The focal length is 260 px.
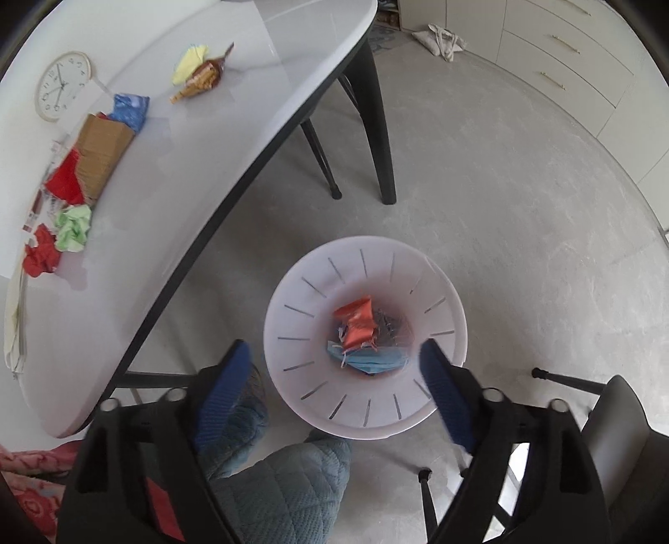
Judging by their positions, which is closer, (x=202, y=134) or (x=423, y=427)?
(x=202, y=134)

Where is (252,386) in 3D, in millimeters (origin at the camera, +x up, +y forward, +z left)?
(-379, 790, 276)

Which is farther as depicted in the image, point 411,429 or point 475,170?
point 475,170

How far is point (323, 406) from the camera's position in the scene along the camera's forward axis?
1.035 ft

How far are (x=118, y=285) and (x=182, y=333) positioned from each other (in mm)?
1000

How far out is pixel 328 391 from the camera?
365mm

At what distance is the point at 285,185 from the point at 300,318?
2.501ft

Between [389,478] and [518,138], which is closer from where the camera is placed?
[389,478]

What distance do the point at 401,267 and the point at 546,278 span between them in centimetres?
75.3

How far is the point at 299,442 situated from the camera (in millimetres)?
741

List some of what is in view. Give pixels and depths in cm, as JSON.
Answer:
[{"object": "blue face mask", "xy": [373, 360], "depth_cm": 45.6}, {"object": "white slotted bin", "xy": [364, 334], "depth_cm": 45.5}]

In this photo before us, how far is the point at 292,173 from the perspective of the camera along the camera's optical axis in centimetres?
100.1

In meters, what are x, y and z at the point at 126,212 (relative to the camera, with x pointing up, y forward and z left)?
(0.040, 0.122, 0.133)

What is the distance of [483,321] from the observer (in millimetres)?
716

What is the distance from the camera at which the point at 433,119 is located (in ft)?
3.108

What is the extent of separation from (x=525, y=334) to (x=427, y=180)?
659 millimetres

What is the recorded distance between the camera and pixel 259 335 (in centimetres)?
85.9

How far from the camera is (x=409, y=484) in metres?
0.632
